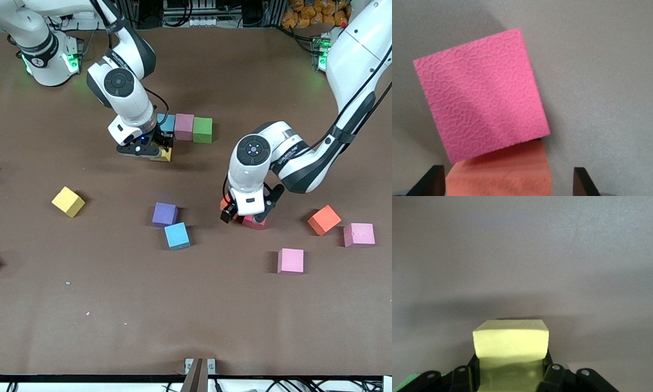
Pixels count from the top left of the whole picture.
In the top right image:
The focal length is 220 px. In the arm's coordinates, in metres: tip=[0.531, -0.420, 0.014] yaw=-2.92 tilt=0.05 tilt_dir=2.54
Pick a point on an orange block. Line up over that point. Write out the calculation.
Orange block: pixel (499, 195)
Going straight down, the gripper lands at: (509, 178)
Error right in the image ≈ -0.003 m
Error up in the image ≈ 0.012 m, ignoring height (the point only appears below the landing spot because of the viewpoint)
Image right, in the arm's axes = (cos(yaw), sin(yaw)) = (cos(-2.92), sin(-2.92)) = (-0.976, -0.220)
Image up, in the arm's axes = (-sin(yaw), cos(yaw)) = (0.220, -0.976)
Move = error right × image right + error up × image up = -0.003 × (-0.976, -0.220) + 0.012 × (0.220, -0.976) = (0.006, -0.011) m
Target = tip + move = (0.531, -0.420) + (0.006, -0.011) = (0.537, -0.431) m
Distance to move = √(0.006² + (-0.011)²) = 0.013 m
Already lined up (within 0.02 m)? 0.013 < 0.02, so yes
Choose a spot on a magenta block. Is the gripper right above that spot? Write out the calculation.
Magenta block: pixel (480, 101)
Going straight down, the gripper lands at: (509, 178)
Error right in the image ≈ -0.012 m
Error up in the image ≈ 0.065 m
Image right, in the arm's axes = (cos(yaw), sin(yaw)) = (cos(-2.92), sin(-2.92)) = (-0.976, -0.220)
Image up, in the arm's axes = (-sin(yaw), cos(yaw)) = (0.220, -0.976)
Move = error right × image right + error up × image up = -0.012 × (-0.976, -0.220) + 0.065 × (0.220, -0.976) = (0.026, -0.061) m
Target = tip + move = (0.531, -0.420) + (0.026, -0.061) = (0.557, -0.481) m
Distance to move = √(0.026² + (-0.061)²) = 0.066 m
Lined up (within 0.02 m)? 0.066 ≥ 0.02, so no
